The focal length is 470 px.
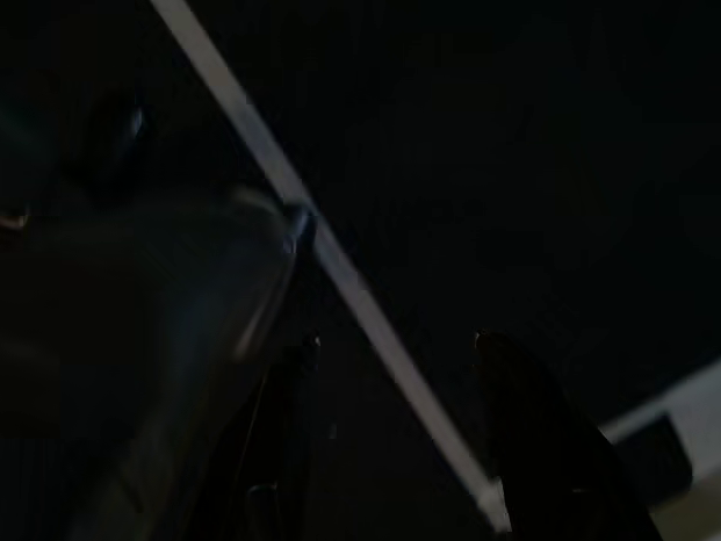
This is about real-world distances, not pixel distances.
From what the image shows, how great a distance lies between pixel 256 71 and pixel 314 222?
0.191 m

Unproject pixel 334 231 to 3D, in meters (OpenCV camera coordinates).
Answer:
(-0.032, -0.050, 0.593)

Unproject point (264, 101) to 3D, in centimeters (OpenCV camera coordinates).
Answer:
(-11.5, -20.3, 55.5)

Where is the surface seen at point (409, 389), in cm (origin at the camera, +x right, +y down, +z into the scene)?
(6.9, 16.7, 65.9)

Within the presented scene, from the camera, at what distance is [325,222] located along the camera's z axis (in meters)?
0.590

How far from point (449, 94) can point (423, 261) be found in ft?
0.680

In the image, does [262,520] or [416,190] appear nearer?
[262,520]

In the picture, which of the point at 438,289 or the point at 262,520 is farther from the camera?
the point at 438,289

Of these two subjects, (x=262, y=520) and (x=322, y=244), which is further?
(x=322, y=244)

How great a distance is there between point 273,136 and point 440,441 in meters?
0.482

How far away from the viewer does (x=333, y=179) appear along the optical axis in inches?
22.79

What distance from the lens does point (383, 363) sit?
0.649m

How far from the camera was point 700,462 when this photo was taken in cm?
69.1

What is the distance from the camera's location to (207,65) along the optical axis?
0.543 meters

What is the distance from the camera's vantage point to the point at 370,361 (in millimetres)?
648

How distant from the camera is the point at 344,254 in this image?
60.0 centimetres

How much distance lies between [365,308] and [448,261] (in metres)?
0.126

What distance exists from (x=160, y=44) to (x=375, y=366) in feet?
1.590

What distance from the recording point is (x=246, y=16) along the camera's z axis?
536 mm

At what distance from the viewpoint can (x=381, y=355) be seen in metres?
0.646

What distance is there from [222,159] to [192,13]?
16.7 cm
